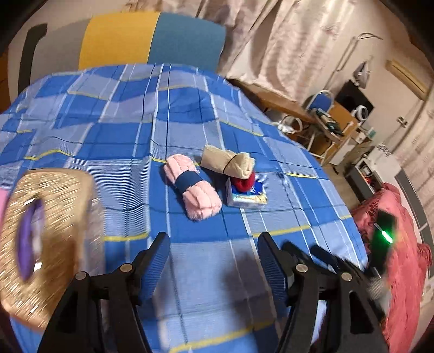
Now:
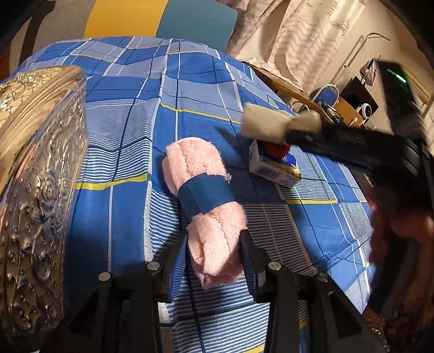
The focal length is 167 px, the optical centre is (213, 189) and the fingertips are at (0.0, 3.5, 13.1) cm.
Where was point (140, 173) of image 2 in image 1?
[143, 232]
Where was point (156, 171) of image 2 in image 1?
[154, 227]
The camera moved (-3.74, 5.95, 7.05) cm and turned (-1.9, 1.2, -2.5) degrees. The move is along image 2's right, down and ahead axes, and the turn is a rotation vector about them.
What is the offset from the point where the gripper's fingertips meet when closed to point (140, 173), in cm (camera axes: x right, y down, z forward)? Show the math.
Same point in image 1: (143, 232)
Lens distortion: too large to triangulate
Depth by eye ≈ 13.0 cm
Right of the camera ≈ -6.1 cm
Down from the camera ≈ -1.3 cm
From the fingertips = (right, down, depth) − fingertips = (-6.1, -1.3, 13.0) − (0.0, 3.5, 13.1) = (-6.1, -4.8, -0.1) cm
Is that point where the fingertips would close? no
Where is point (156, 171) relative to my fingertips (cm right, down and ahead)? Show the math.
Same point in image 1: (154, 227)
Lens distortion: too large to triangulate
Depth by eye ≈ 14.5 cm
Right of the camera ≈ -5.1 cm
Down from the camera ≈ -1.7 cm
From the fingertips = (right, down, depth) − fingertips = (-5.1, -1.7, 14.5) − (0.0, 3.5, 13.1) = (-5.1, -5.2, 1.4) cm
Is that point where the fingertips would close? no
